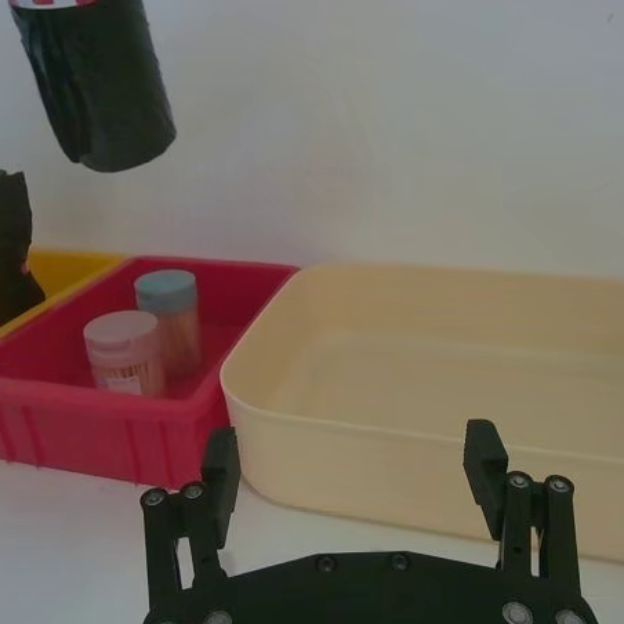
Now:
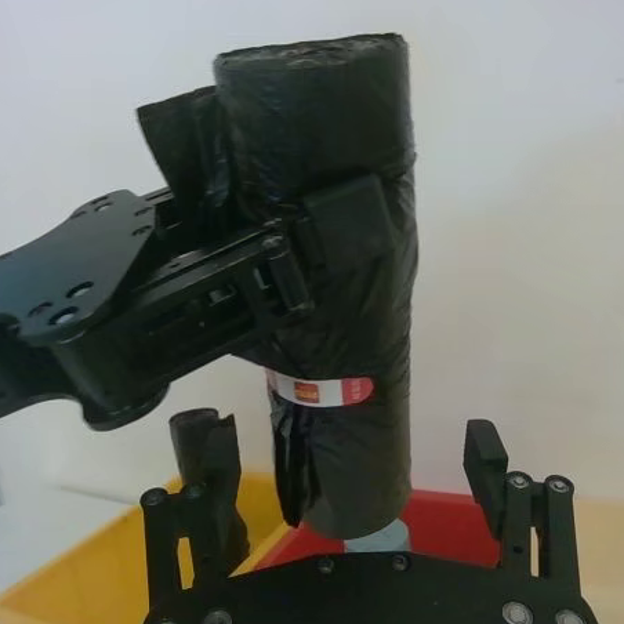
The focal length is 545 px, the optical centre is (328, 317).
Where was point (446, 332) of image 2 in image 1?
[244, 101]
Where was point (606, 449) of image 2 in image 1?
[375, 214]
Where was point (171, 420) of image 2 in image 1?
out of view
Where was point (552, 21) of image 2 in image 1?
out of view
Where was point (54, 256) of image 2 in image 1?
out of view
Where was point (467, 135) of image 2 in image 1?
out of view
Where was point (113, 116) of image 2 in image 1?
out of view
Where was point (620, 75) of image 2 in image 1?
out of view
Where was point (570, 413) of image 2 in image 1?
[348, 181]
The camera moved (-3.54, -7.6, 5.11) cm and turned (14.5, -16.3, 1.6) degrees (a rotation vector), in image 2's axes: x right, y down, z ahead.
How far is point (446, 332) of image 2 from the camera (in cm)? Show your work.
Same point in image 1: (244, 101)
Lens distortion: small
Corrected for the turn = (244, 101) rotated by (-14.5, 16.3, -1.6) degrees = (398, 250)
Parallax in y = 250 - 332 = -82 px
Pixels from centre = 250 - 317 = -67 px
Depth = (focal length * move down - pixels from centre * move ahead) / parallax = (545 * (-7.6) - (-67) * 5.11) / (-82) = (-4142 - (-342.37)) / (-82) = -3799.63 / (-82) = 46.3 cm
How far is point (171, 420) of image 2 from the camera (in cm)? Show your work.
Same point in image 1: out of view, so can't triangulate
Depth by eye: about 47.7 cm
